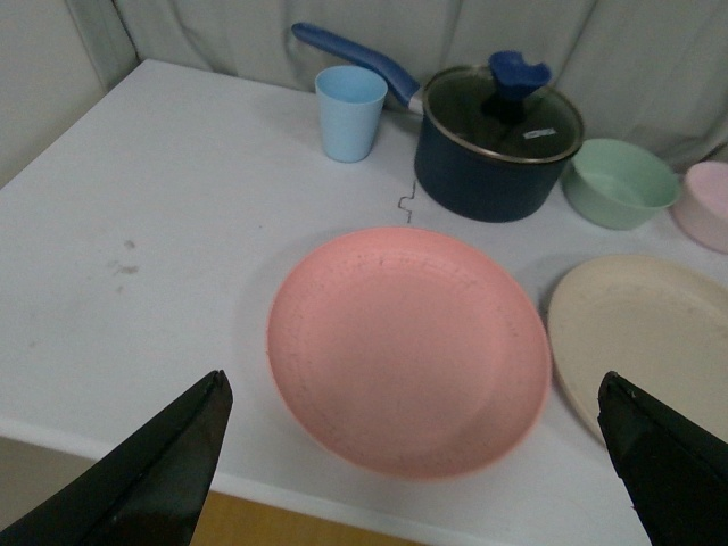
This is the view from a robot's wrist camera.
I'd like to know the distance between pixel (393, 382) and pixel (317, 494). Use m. 0.099 metres
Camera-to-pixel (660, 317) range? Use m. 0.420 metres
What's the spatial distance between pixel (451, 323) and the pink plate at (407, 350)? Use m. 0.050 metres
